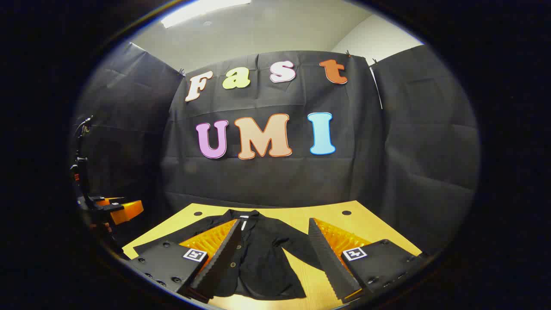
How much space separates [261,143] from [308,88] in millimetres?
551

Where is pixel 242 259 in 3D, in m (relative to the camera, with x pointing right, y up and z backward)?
(-0.106, -0.362, -0.391)

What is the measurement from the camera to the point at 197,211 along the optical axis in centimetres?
76.2

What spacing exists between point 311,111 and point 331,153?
331 millimetres

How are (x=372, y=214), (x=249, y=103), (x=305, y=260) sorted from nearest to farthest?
(x=305, y=260) → (x=372, y=214) → (x=249, y=103)

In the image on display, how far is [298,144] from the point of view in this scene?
0.868m

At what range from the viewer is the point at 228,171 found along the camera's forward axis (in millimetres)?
990

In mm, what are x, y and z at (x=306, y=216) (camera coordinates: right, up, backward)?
(174, -283, -682)

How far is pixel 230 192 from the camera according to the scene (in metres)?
1.008

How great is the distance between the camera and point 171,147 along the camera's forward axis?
1.070 m

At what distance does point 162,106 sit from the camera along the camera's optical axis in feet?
2.945

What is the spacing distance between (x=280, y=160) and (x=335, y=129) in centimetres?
42.1

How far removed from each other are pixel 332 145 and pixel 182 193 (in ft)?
4.292

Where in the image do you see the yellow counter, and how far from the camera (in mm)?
(370,224), 503 mm

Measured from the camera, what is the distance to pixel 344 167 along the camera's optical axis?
818mm

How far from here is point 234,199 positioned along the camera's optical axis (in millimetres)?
1007

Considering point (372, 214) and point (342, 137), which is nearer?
point (372, 214)

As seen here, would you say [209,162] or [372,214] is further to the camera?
[209,162]
